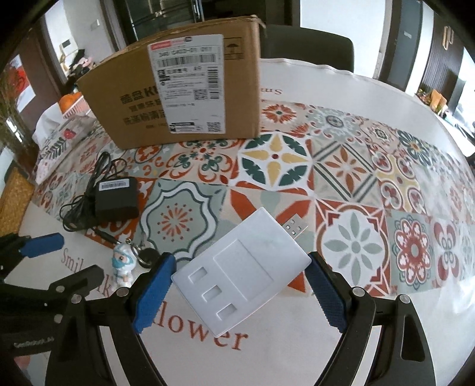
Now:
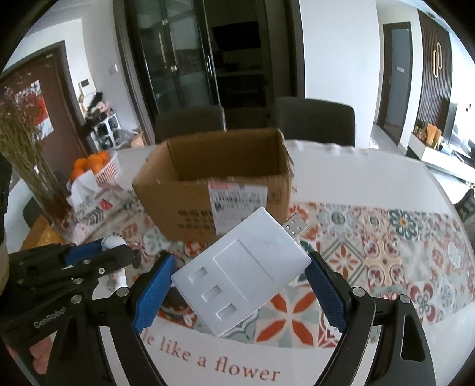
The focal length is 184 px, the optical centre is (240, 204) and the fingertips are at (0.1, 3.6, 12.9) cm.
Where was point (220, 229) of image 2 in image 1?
[170, 113]
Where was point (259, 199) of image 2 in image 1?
[213, 54]
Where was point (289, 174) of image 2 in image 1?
[252, 17]
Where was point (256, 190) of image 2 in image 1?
[207, 40]
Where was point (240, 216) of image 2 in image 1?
[192, 87]
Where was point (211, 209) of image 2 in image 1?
[156, 84]
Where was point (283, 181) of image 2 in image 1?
[243, 24]
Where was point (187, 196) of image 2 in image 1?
[127, 71]
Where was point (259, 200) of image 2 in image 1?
[213, 55]
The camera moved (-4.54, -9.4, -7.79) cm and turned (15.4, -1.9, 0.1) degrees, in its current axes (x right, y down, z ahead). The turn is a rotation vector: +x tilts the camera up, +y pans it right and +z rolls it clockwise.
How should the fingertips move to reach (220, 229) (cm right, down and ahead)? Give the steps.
In image 1: (170, 113)
Lens distortion: too large to triangulate
Depth ~ 29.6 cm
Right of the camera = (x - centre x) * depth / focal length = (220 - 240) * 29.6 / 184 = -3.2 cm
Down from the camera = (y - centre y) * depth / focal length = (229 - 204) * 29.6 / 184 = 4.0 cm
From the fingertips = (right, down, depth) - fingertips = (-3.2, 4.0, 29.6) - (0.1, 3.6, 12.9) = (-3.3, 0.4, 16.7) cm
Is that point where the fingertips would close? no
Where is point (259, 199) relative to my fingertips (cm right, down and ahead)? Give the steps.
In image 1: (213, 54)
Lens distortion: too large to triangulate
Depth ~ 23.8 cm
Right of the camera = (x - centre x) * depth / focal length = (259 - 240) * 23.8 / 184 = 2.5 cm
Down from the camera = (y - centre y) * depth / focal length = (199 - 204) * 23.8 / 184 = -0.6 cm
From the fingertips = (right, down, depth) - fingertips = (2.5, -0.6, 23.8) - (0.1, 3.6, 12.9) = (2.4, -4.2, 10.9) cm
Is that point where the fingertips would close? no
